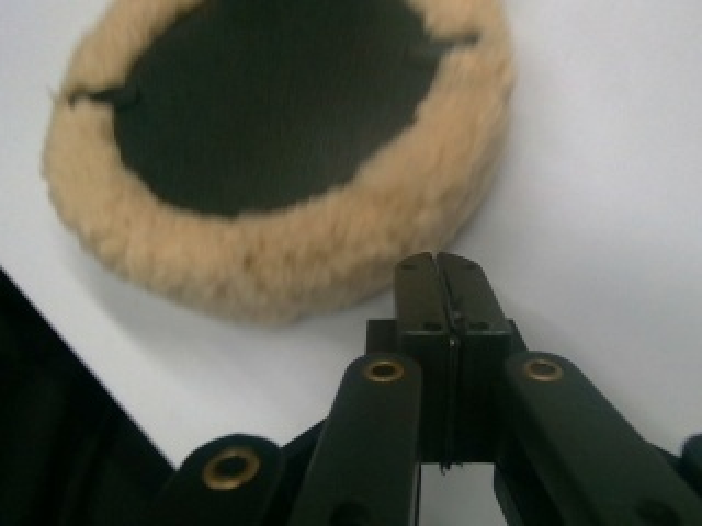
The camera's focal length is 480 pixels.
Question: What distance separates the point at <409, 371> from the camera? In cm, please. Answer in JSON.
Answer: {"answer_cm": 6.8}

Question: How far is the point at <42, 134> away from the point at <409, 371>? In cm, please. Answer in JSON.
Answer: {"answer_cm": 17.2}

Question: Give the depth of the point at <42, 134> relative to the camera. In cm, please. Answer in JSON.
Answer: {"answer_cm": 17.9}

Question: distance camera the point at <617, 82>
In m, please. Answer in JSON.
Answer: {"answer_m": 0.141}

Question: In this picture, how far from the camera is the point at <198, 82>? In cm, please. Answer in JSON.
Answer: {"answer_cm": 13.7}

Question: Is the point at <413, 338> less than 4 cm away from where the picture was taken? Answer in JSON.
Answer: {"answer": false}

